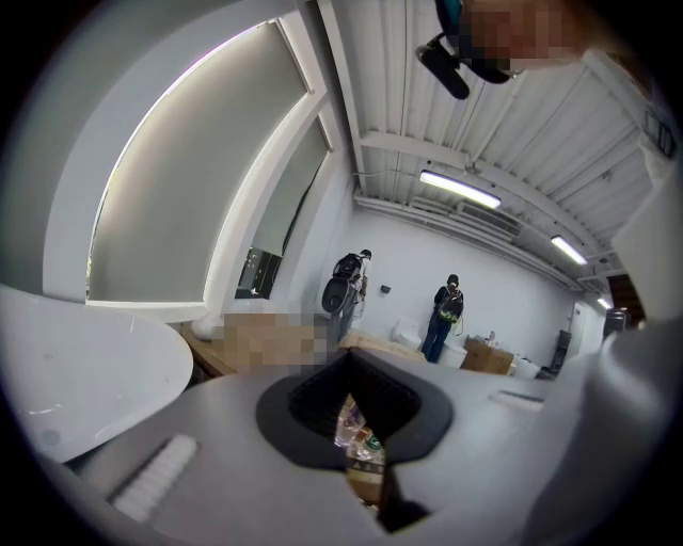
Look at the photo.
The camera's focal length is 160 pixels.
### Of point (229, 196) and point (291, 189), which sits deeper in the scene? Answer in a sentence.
Between point (229, 196) and point (291, 189), the greater distance from the camera belongs to point (291, 189).

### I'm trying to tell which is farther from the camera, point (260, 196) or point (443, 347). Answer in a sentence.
Of point (260, 196) and point (443, 347), the one with the larger depth is point (443, 347).

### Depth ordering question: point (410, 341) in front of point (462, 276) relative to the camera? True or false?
true

